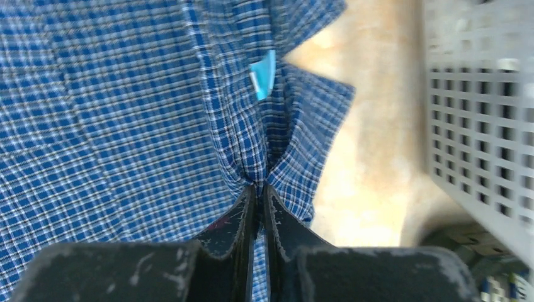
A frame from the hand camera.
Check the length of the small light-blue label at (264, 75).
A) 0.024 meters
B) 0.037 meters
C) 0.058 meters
A
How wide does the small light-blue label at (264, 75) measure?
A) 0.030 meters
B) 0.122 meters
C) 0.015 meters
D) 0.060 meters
C
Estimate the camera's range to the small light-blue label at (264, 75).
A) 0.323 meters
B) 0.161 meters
B
